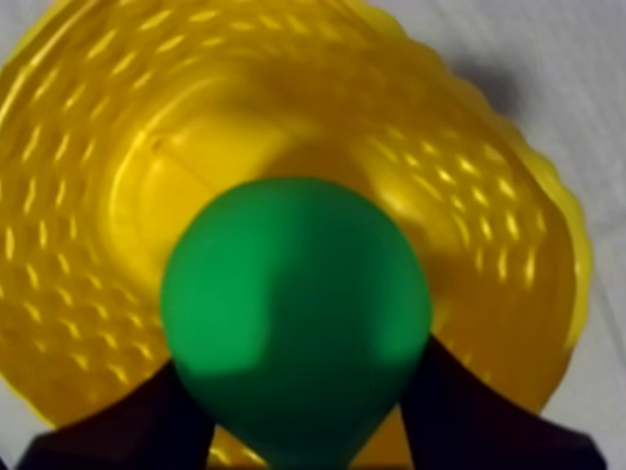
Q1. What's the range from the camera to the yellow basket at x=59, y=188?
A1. About 8.0 inches

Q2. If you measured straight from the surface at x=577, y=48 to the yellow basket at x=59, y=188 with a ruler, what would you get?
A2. About 10.9 inches

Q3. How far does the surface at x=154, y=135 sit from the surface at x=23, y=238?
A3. About 3.5 inches

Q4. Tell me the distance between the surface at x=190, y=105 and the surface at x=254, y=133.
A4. About 1.5 inches

